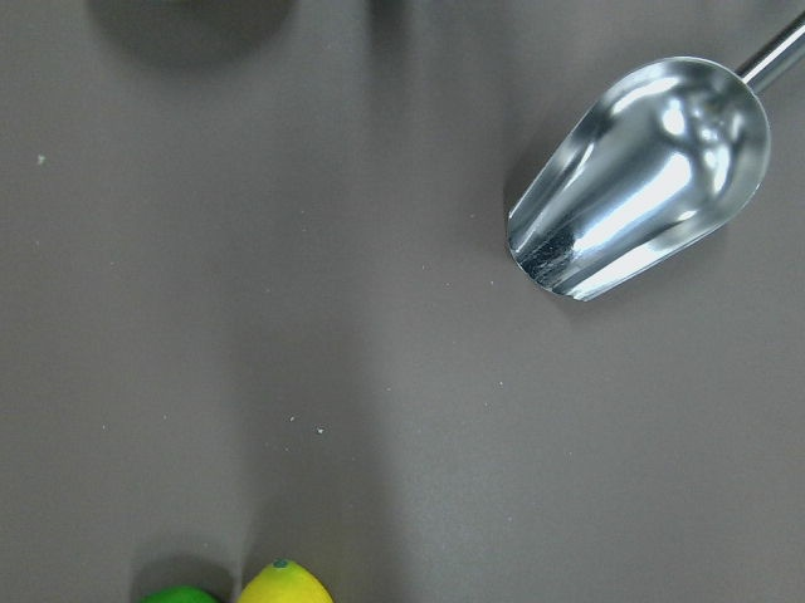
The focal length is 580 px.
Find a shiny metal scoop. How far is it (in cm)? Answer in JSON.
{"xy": [643, 175], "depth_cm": 32.5}
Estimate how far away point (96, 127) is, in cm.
36.4
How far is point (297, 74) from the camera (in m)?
0.356
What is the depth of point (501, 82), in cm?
35.1
